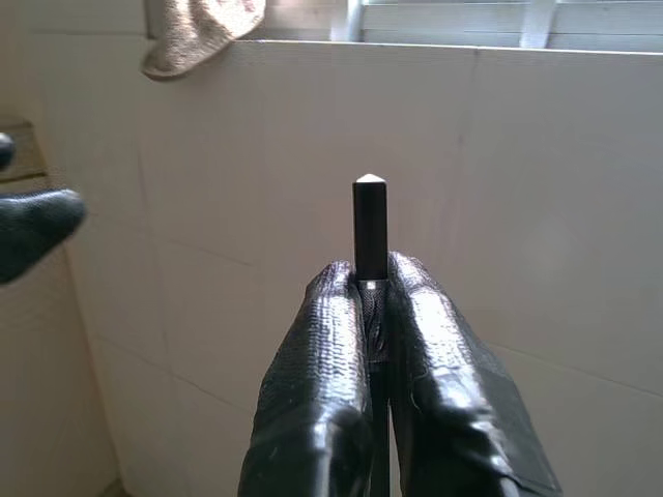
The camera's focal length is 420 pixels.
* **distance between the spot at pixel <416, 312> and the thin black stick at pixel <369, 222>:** 23 mm
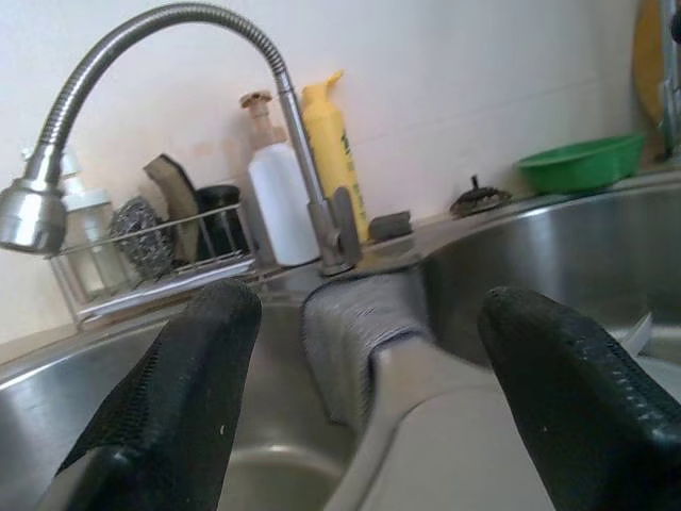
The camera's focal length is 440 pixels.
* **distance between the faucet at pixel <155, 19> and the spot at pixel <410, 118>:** 320 mm
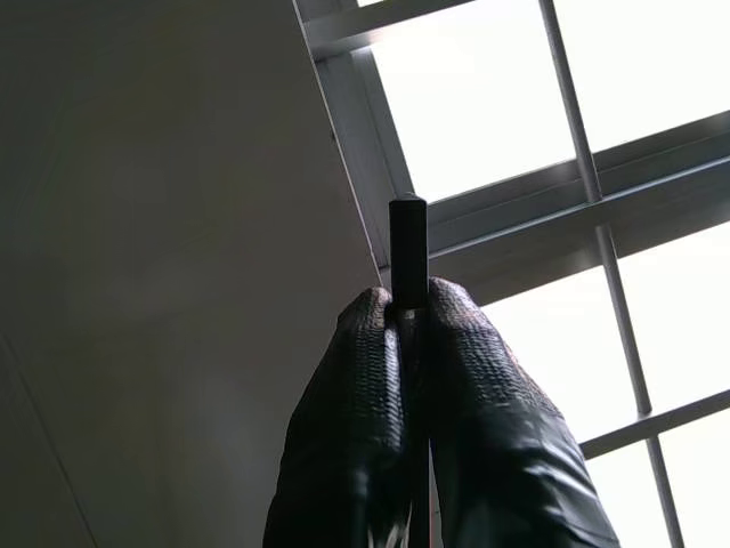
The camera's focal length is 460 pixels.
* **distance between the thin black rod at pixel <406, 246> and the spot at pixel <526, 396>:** 31 mm
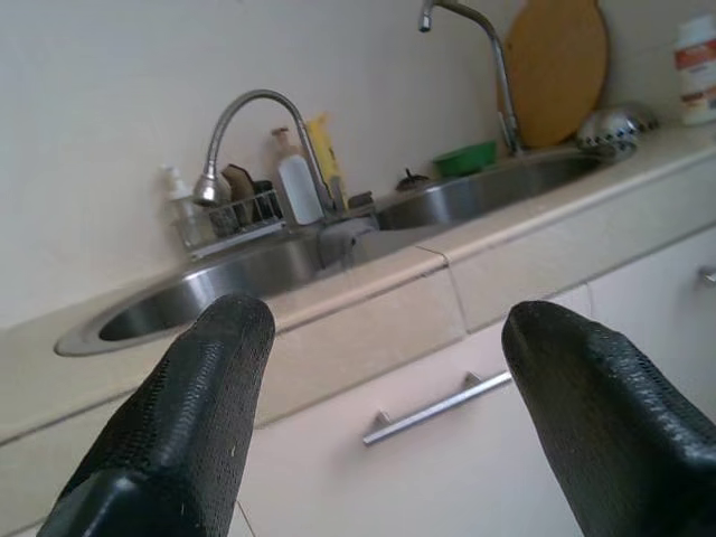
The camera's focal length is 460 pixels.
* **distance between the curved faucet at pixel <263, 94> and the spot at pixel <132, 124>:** 277 mm
